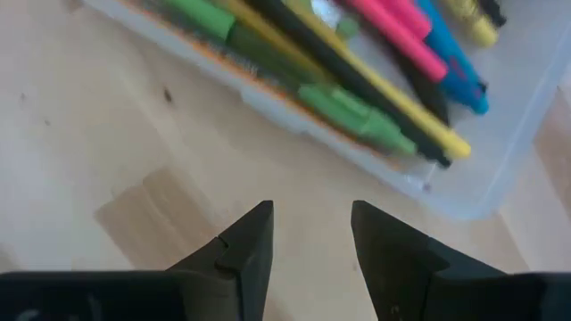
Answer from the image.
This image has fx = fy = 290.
From the camera's viewpoint, the farther of the point at (x=537, y=147) and the point at (x=93, y=144) is the point at (x=537, y=147).
Measured from the camera, the pink pen at (x=402, y=32) is 14 cm away.
Going straight from the pink pen at (x=402, y=32) to the green pen at (x=358, y=113) covers 5 cm.
From the viewpoint of this photo, the green pen at (x=358, y=113) is 13 cm away.
